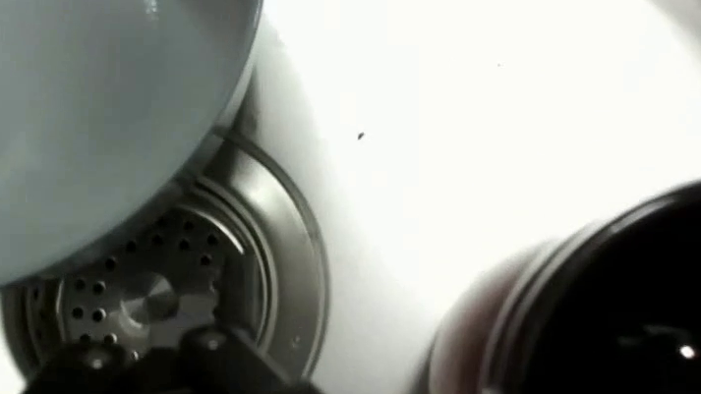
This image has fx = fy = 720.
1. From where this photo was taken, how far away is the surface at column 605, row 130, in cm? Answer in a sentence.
Along the camera's viewing axis, the surface at column 605, row 130 is 24.5 centimetres out.
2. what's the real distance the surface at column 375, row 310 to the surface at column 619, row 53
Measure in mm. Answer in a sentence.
The distance separating the surface at column 375, row 310 and the surface at column 619, row 53 is roughly 116 millimetres.
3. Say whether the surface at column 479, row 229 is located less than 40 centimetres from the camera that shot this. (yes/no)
yes
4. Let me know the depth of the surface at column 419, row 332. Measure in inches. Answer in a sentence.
The z-distance from the camera to the surface at column 419, row 332 is 9.0 inches.
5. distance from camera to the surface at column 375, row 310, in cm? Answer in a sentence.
In camera coordinates, the surface at column 375, row 310 has a depth of 23.0 centimetres.
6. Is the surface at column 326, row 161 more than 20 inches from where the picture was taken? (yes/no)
no
